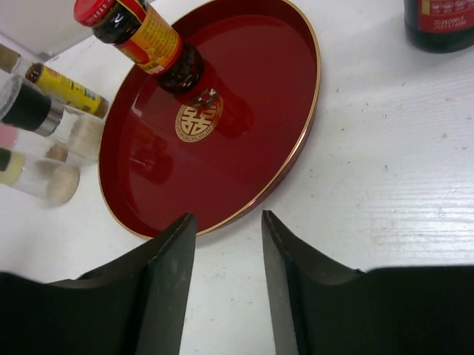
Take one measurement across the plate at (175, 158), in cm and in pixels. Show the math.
Real size ≈ 28.5 cm
Edges: (116, 219), (307, 19)
Size in the image = √((307 - 116)² + (219 - 19)²) = 277 px
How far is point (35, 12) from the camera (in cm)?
61.0
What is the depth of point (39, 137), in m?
0.462
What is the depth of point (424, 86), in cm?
22.4
